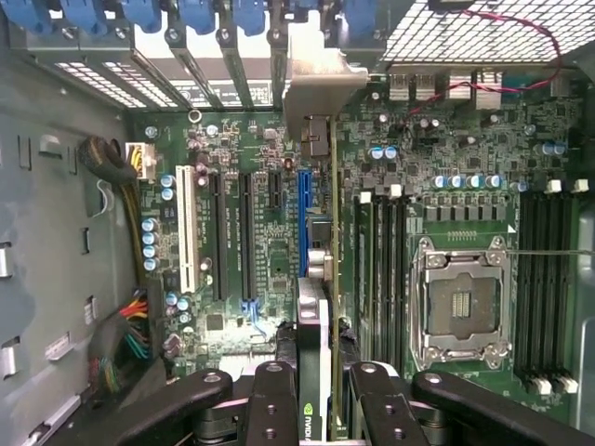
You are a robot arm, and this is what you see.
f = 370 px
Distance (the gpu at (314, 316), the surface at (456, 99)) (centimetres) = 17.9
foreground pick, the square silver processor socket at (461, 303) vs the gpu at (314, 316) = gpu
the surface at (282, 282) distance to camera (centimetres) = 26.4
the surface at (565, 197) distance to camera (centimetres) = 25.9
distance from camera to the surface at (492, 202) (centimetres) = 26.7
